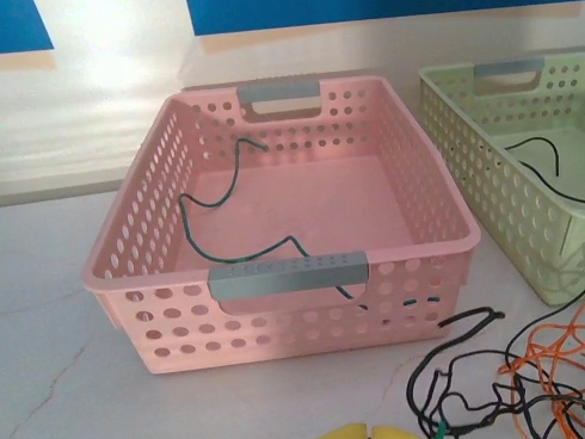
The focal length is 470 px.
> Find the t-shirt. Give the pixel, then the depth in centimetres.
not in this picture
> Is a green basket in the frame?
yep
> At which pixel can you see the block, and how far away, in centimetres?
not in frame
> is there a pink basket here
yep
